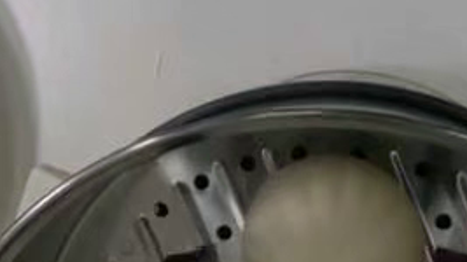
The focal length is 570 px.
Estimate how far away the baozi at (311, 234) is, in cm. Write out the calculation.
Actual span ≈ 7.3 cm
Edge pixels: (238, 234), (424, 234)
Apparent span = 424 - 238 = 186 px
Distance from the camera = focal length * actual span / apparent span = 570 * 7.3 / 186 = 22.4 cm
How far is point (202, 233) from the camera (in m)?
0.258
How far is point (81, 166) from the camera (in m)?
0.412
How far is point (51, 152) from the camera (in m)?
0.412
